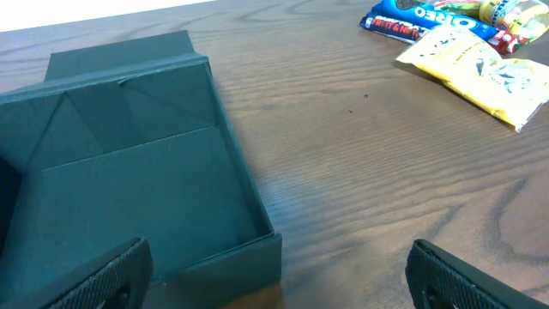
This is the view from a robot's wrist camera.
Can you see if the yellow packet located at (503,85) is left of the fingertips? No
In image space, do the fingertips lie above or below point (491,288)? Above
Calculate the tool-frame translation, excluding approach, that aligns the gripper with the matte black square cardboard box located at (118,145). 15.8 cm left / 4.2 cm down
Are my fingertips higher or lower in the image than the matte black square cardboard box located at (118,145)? Lower
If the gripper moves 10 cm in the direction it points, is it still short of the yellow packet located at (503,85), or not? Yes
